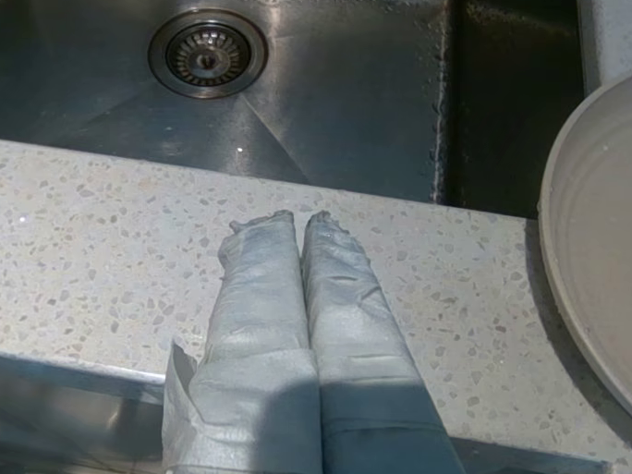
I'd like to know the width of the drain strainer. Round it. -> Around 12 centimeters
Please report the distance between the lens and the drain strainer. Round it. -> Around 60 centimeters
